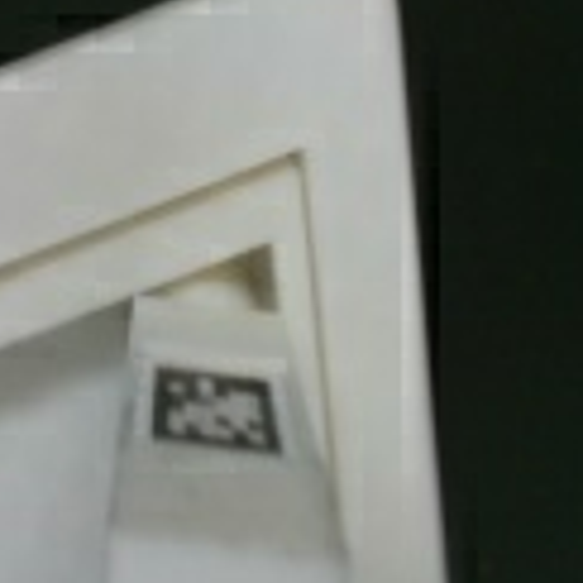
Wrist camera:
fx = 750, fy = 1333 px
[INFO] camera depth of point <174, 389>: 0.125 m.
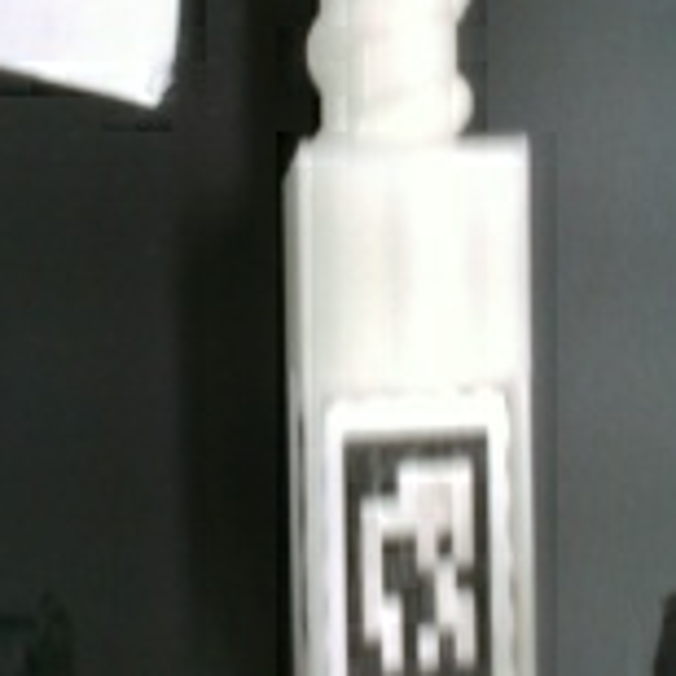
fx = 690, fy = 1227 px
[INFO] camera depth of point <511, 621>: 0.091 m.
